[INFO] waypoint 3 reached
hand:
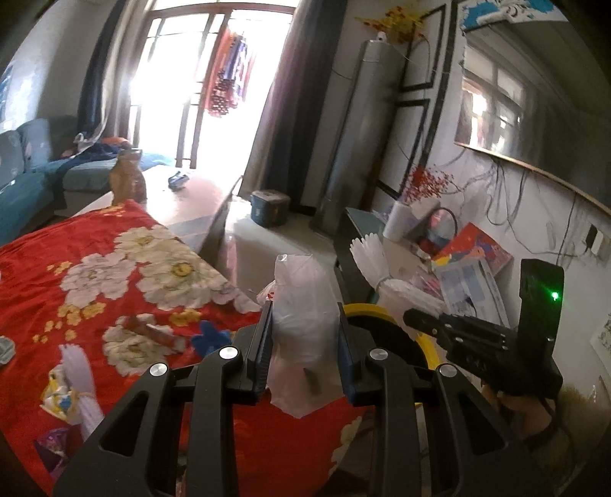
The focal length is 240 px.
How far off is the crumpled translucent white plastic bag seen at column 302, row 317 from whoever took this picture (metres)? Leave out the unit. 0.1
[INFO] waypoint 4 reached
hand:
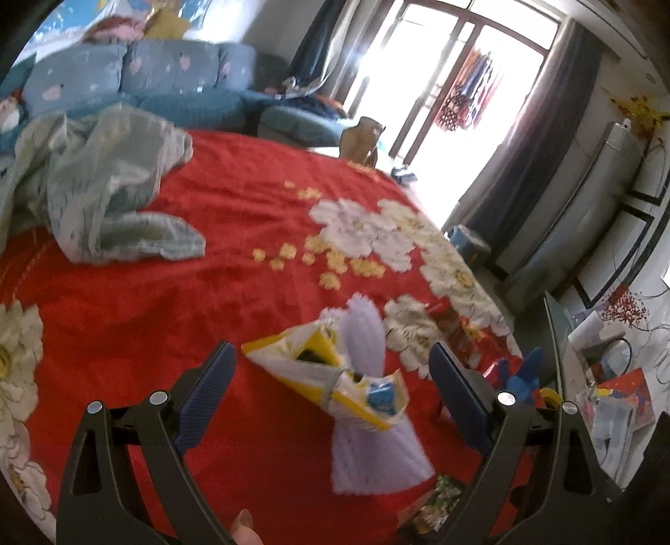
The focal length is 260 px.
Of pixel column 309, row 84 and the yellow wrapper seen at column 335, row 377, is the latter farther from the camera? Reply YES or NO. NO
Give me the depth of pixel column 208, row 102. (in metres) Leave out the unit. 1.4
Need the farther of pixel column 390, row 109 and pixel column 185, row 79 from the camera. pixel column 390, row 109
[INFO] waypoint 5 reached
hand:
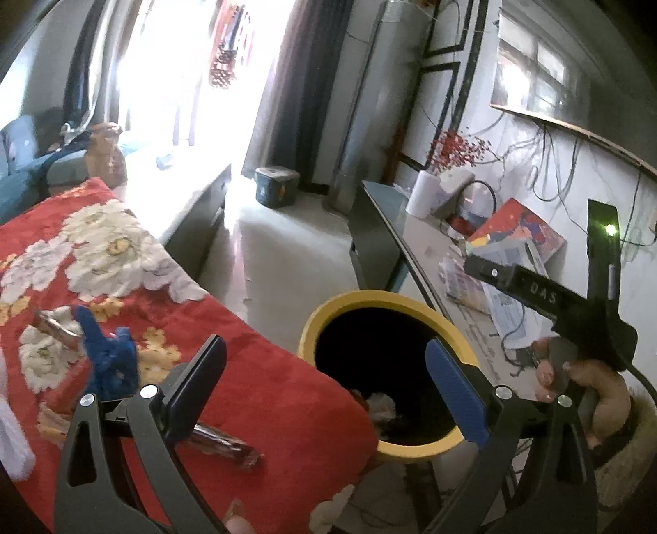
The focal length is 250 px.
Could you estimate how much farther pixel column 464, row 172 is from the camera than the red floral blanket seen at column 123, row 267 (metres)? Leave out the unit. 0.7
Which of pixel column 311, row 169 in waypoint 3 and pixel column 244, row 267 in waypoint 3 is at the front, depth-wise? pixel column 244, row 267 in waypoint 3
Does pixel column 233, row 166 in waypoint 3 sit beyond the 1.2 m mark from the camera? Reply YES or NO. YES
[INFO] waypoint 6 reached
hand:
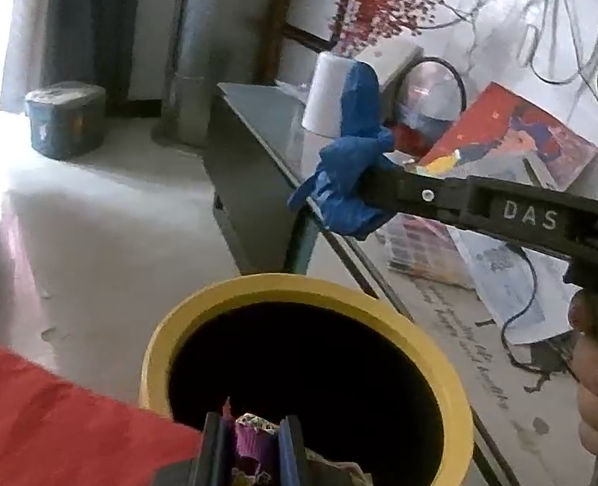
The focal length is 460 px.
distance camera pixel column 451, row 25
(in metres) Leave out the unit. 1.0
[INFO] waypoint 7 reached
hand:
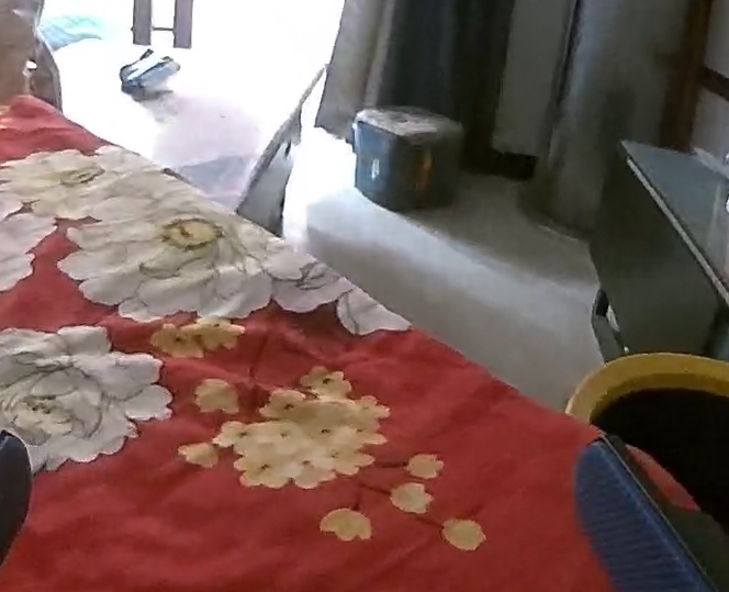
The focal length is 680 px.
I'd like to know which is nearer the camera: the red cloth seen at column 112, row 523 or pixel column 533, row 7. red cloth seen at column 112, row 523
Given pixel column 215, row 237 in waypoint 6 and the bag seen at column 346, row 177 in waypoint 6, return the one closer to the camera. bag seen at column 346, row 177 in waypoint 6
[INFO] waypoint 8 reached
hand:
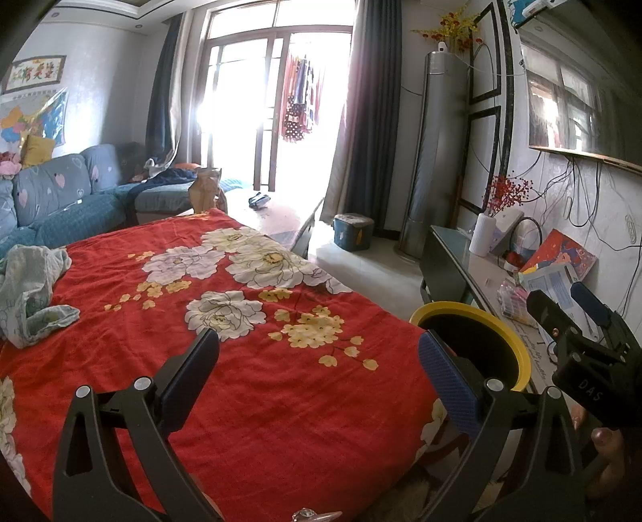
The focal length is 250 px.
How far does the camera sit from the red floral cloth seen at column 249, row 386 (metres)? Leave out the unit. 0.2
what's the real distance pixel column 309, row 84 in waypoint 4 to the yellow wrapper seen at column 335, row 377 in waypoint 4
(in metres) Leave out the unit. 2.7
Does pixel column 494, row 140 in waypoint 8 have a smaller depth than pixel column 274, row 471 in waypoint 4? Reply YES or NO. NO
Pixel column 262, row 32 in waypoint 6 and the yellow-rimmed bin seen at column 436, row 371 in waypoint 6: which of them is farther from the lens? pixel column 262, row 32 in waypoint 6
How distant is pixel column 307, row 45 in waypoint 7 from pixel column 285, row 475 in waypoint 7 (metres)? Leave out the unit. 2.4
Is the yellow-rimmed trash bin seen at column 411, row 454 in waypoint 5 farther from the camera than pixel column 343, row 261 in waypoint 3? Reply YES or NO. NO
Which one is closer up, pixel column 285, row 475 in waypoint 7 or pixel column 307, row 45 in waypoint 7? pixel column 285, row 475 in waypoint 7
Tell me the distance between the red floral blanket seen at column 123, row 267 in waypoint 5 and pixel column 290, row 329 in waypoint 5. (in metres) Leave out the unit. 0.8
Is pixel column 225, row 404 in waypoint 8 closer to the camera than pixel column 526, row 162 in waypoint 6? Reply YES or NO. YES
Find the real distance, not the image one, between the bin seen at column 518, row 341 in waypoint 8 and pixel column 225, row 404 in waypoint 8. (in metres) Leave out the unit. 0.5
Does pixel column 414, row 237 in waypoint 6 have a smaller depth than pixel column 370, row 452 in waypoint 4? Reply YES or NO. NO
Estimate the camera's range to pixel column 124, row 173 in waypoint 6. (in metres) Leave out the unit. 1.6
